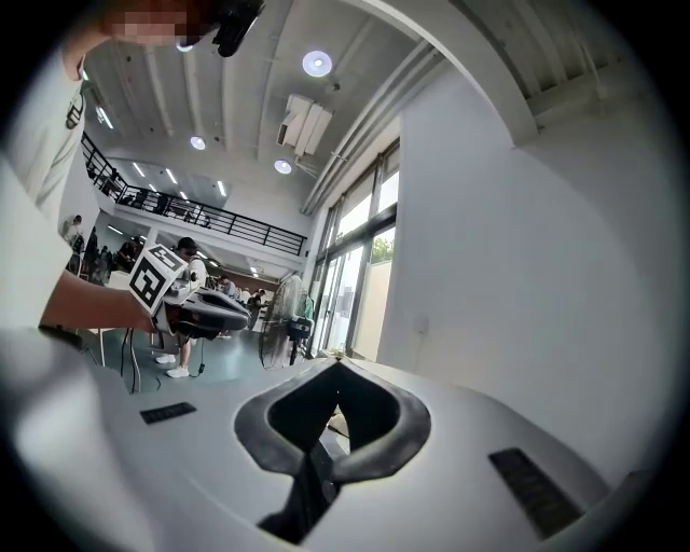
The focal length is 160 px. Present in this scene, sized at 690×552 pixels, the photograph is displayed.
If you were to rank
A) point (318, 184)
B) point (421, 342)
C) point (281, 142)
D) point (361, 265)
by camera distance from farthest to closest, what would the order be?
point (318, 184) → point (281, 142) → point (361, 265) → point (421, 342)

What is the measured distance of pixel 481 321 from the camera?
27.07 inches

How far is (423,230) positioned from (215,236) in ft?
18.353

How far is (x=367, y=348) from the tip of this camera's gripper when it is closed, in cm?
209.2

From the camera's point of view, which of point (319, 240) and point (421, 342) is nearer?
point (421, 342)

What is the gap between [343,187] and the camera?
13.860 feet

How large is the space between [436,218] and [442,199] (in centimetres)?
16.6

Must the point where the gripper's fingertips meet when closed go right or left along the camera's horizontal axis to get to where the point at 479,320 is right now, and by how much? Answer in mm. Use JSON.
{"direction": "right", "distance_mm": 737}

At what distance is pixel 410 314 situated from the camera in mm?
1143

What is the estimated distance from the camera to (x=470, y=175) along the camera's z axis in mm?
895

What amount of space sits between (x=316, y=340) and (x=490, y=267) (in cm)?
331.9

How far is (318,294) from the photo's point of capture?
3891 millimetres

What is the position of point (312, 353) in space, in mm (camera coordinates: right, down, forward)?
(-678, 1721, 3458)

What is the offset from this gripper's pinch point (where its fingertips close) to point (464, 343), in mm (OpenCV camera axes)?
(677, 311, 628)

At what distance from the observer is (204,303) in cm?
20.7

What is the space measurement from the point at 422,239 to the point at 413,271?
26.8cm

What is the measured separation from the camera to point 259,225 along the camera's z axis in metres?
4.984

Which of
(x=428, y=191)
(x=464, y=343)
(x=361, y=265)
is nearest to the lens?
(x=464, y=343)

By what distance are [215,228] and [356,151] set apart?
494.5cm

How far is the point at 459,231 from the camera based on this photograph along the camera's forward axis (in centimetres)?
93.1

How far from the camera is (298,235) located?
553.8cm

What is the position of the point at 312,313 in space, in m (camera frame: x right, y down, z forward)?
(-0.705, 0.850, 3.742)

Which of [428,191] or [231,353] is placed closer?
[428,191]

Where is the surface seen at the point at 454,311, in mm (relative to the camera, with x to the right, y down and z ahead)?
(670, 202, 848)

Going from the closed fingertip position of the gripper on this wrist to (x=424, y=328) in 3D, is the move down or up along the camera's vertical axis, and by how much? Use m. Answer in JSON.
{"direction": "down", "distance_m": 0.293}

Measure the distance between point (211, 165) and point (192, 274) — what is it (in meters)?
7.267

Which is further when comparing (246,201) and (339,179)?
(246,201)
